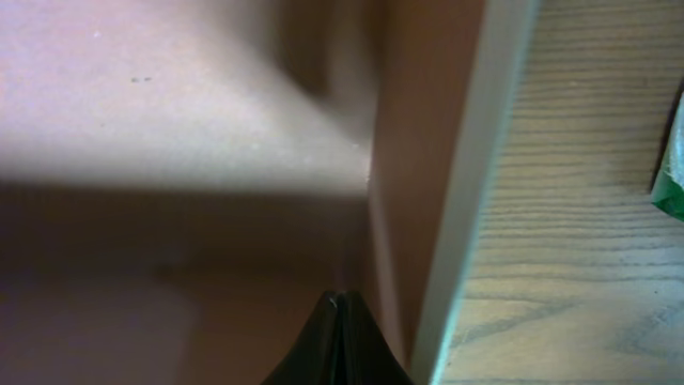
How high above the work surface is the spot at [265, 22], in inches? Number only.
0.0
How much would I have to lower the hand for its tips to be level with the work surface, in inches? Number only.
2.7
